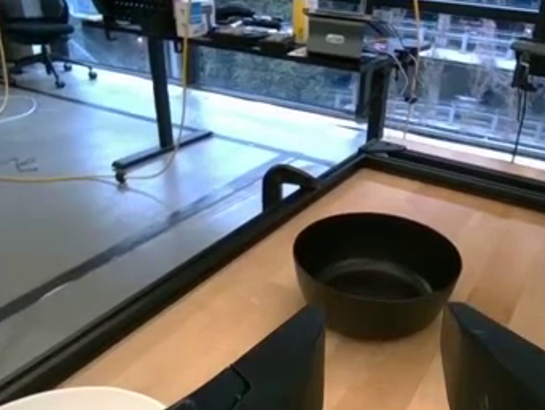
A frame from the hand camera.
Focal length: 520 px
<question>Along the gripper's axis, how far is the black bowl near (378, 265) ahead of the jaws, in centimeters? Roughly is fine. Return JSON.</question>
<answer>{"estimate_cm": 42}</answer>
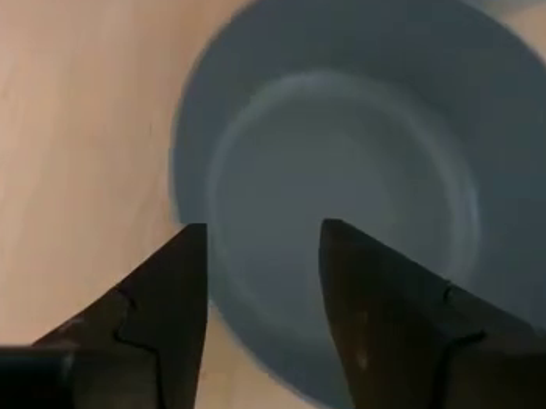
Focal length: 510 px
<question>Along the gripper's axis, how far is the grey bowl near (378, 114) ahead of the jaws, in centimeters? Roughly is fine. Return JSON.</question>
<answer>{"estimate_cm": 14}</answer>
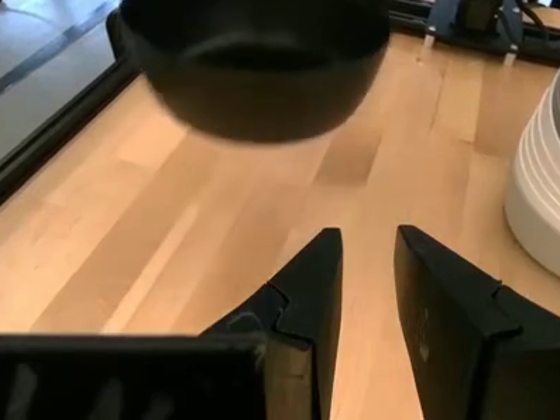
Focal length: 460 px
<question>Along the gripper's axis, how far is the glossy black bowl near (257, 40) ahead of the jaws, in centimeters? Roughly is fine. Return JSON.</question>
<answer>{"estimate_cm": 25}</answer>
